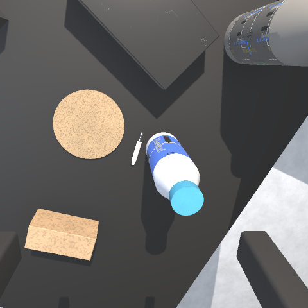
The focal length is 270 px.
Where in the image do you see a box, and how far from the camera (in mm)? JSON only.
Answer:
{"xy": [156, 33], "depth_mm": 286}

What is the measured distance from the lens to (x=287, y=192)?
117.5 centimetres

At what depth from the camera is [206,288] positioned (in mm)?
1309

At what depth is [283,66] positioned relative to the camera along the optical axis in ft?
1.20

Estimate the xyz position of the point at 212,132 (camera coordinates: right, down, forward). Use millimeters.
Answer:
(83, -32, 385)

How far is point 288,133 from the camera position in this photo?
1.313 feet

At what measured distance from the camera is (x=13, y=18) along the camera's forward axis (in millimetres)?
306

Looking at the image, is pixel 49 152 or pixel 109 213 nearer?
pixel 49 152

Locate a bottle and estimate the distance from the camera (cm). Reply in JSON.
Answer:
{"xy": [174, 173], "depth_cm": 26.3}

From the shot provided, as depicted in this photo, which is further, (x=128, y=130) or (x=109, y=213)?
(x=109, y=213)

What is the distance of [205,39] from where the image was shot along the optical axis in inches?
11.58

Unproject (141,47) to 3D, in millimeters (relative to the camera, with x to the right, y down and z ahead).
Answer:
(-14, -116, 288)

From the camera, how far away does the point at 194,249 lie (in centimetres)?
45.3

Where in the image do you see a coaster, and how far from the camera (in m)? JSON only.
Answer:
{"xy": [88, 124], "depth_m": 0.356}

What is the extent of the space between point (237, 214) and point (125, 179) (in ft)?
0.63

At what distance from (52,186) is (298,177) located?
1.08 meters

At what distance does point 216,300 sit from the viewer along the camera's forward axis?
1.34 metres

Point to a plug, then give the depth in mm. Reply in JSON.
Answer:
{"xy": [136, 149], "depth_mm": 373}

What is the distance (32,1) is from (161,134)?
224 mm

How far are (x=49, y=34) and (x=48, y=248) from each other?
28.4 centimetres
